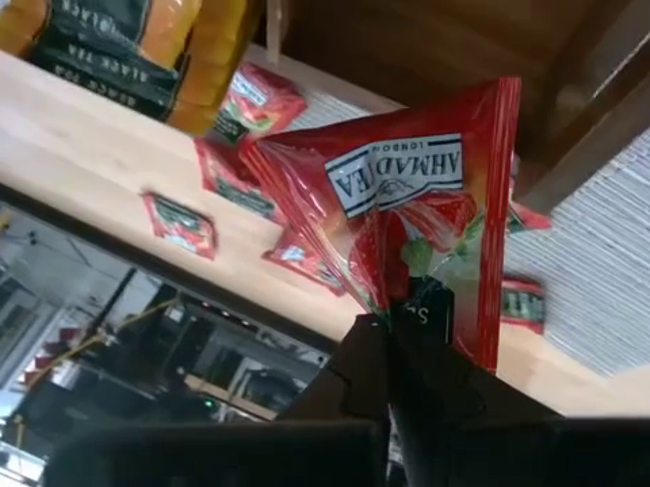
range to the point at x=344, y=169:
94 millimetres
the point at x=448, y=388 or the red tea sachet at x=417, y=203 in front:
the point at x=448, y=388
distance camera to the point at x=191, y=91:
115 millimetres
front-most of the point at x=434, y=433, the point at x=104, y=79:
the point at x=434, y=433
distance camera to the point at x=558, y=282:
261 millimetres
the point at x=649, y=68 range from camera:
70 millimetres
